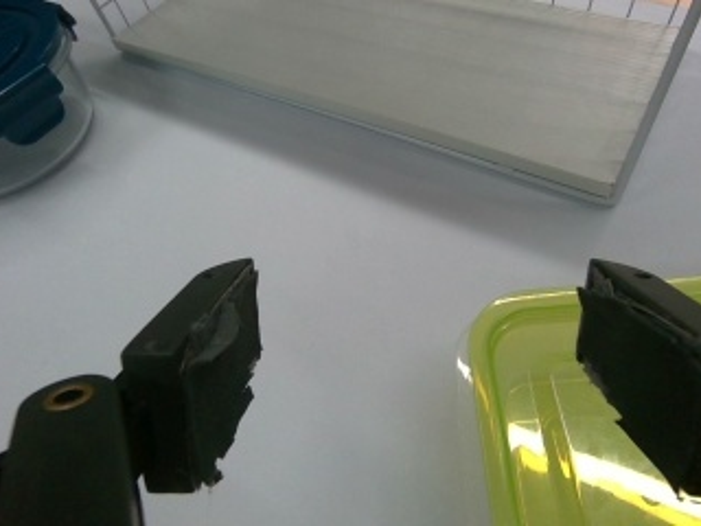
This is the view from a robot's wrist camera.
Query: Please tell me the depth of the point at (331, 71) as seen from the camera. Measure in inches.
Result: about 12.7 in
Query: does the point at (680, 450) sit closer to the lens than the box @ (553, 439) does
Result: yep
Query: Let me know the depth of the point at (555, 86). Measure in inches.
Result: about 11.0 in
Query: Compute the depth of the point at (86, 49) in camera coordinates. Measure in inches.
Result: about 16.2 in
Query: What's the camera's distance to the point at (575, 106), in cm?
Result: about 26.7 cm
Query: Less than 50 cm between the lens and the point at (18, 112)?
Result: yep
